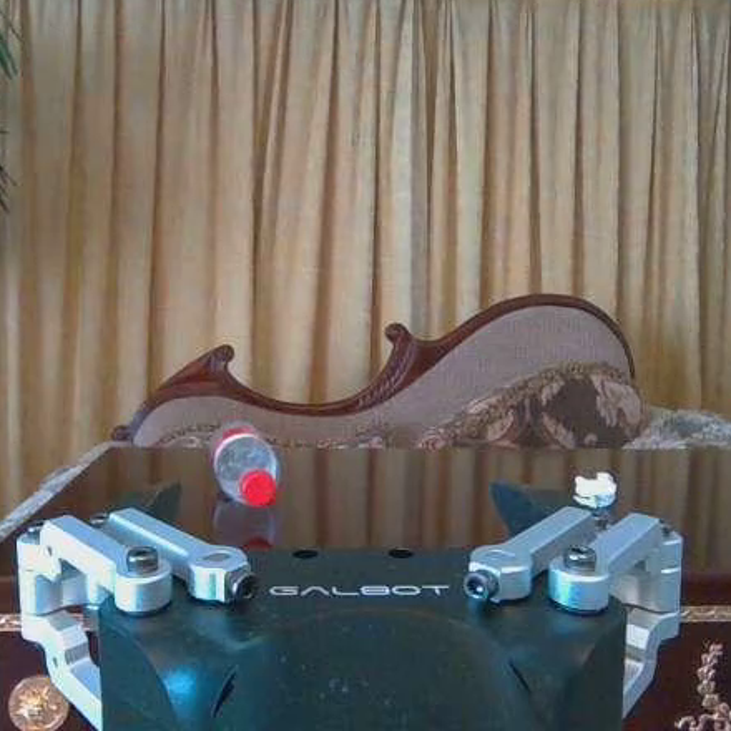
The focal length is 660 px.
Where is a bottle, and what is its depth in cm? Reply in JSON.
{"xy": [245, 461], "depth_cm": 64.1}
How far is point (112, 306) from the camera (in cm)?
255.7
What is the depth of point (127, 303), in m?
2.561
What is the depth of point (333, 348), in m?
2.641
